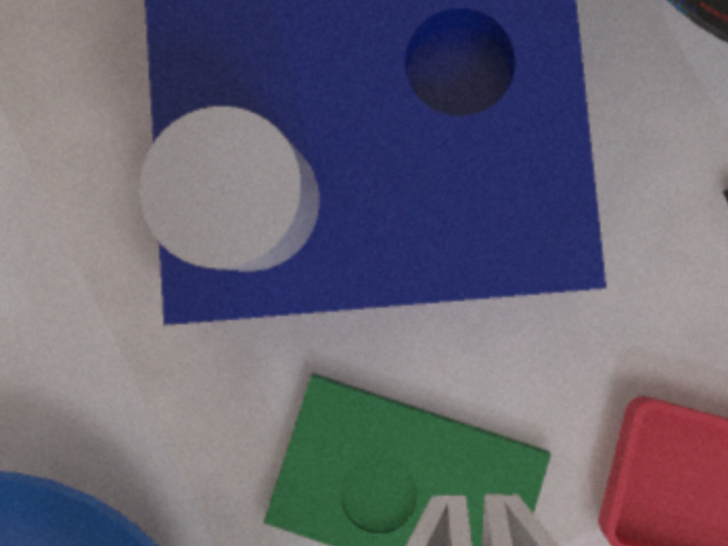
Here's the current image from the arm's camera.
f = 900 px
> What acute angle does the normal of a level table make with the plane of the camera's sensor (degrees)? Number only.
86
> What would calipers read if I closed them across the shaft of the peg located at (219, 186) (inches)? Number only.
2
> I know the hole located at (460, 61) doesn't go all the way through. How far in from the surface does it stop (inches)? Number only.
1
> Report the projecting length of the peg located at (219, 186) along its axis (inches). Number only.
2
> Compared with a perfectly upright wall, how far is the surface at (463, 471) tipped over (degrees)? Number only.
90
